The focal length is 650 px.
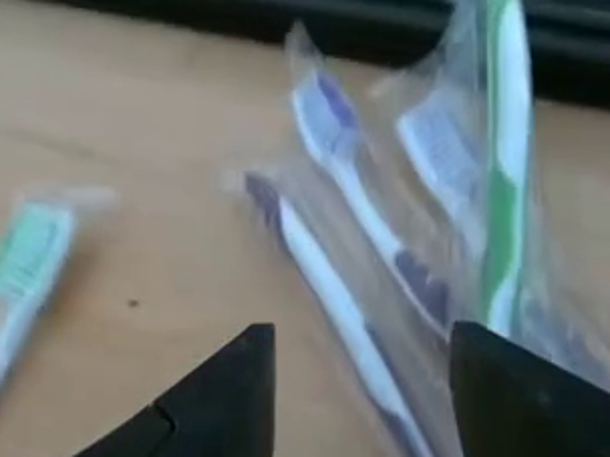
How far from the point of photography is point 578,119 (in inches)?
7.57

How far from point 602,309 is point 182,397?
0.122 meters

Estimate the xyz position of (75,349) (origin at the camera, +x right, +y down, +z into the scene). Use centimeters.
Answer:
(-6.2, 3.3, 17.4)

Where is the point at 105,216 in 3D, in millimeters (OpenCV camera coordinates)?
(-61, -4, 197)

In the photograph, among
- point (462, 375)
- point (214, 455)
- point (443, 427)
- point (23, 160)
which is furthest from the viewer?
point (23, 160)

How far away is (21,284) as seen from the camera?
17.4cm

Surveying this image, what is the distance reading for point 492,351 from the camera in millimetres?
91

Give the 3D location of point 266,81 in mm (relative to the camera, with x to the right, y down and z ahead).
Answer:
(-13, -49, 219)

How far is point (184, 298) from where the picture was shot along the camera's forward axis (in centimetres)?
17.7

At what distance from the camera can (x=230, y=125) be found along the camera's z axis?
0.691 feet

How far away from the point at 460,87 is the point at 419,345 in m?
0.073

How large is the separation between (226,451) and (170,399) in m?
0.012

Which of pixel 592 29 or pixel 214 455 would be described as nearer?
pixel 214 455

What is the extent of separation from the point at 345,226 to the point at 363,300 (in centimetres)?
2.3

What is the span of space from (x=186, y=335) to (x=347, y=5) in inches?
4.60

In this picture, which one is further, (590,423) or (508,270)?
(508,270)

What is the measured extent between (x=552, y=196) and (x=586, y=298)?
0.032 m

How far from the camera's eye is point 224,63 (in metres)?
0.227

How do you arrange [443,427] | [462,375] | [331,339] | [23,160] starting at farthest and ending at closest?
1. [23,160]
2. [331,339]
3. [443,427]
4. [462,375]

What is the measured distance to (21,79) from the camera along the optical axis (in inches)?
9.40

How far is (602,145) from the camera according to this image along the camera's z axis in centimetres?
18.6

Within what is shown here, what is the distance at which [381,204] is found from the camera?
0.176 metres

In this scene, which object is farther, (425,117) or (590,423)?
(425,117)
